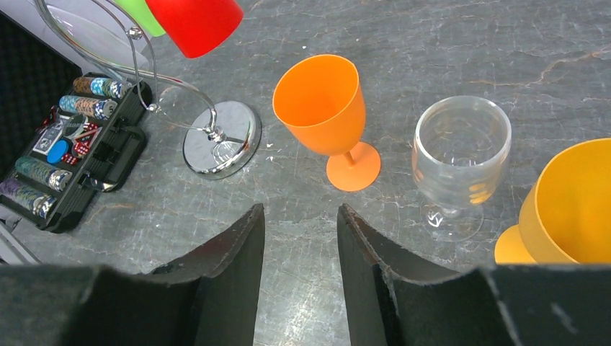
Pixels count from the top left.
Compute the lateral displacement of the orange goblet from the center of the fingertips. No need to be exact. Don't use digits. two centimetres to the right
How far must I push the gripper forward so the fingertips line up with the orange goblet? No need to be exact. Don't use digits. nineteen centimetres
